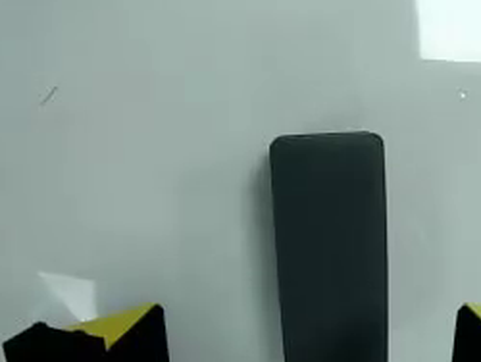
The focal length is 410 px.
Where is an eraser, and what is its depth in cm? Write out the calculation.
Location: (329, 249)
Opposite edges: (276, 258), (387, 253)
Size in pixels = √((387 - 276)² + (258 - 253)²) = 111 px
Physical size ≈ 4.7 cm
Depth = focal length × physical size / size in pixels = 410 × 4.7 / 111 = 17.4 cm
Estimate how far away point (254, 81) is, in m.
0.204
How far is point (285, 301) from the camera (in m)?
0.168
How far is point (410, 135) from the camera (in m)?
0.199
